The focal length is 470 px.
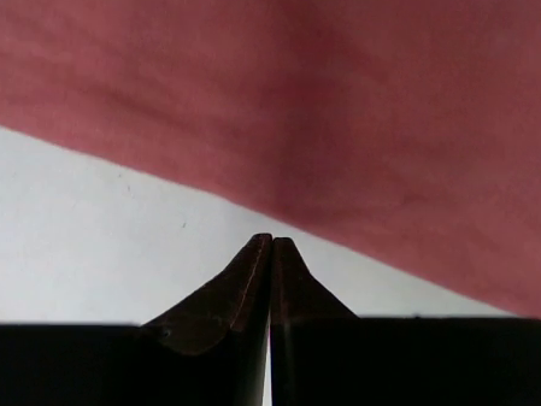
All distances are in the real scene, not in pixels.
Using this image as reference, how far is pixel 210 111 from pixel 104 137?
0.125ft

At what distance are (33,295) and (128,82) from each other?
134 millimetres

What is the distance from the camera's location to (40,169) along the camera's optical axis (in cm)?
17.0

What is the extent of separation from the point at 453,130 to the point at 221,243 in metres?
0.10

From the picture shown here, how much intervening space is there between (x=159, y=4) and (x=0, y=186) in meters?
0.10

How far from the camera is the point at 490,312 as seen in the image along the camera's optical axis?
0.19m

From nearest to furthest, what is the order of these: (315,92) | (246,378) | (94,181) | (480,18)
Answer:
(246,378) < (480,18) < (315,92) < (94,181)

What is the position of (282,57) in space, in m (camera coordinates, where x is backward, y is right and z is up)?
(-0.129, 0.003, 0.040)

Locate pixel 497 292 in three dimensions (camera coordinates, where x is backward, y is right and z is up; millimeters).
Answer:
(-178, 87, -34)

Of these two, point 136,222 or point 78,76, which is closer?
point 78,76

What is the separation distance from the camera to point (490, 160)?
14.0 cm

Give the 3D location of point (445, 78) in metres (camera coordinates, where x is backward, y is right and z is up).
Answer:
(-0.126, 0.048, 0.034)

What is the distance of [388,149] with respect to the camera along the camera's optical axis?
0.14 metres

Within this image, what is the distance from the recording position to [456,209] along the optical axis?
0.506ft

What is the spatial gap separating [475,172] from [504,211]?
0.064ft

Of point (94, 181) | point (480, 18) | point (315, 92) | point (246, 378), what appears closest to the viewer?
point (246, 378)

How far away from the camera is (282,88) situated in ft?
0.45

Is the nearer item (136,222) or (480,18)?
(480,18)

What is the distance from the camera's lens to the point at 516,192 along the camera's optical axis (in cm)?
14.6

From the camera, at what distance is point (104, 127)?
15.1cm

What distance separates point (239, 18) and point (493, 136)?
8.0 centimetres

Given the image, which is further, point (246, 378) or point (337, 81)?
point (337, 81)

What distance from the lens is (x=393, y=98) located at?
0.13m
